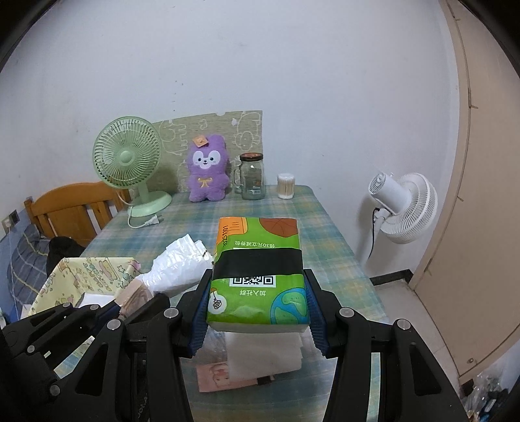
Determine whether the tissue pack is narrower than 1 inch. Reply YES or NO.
NO

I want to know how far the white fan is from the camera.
~22.3 inches

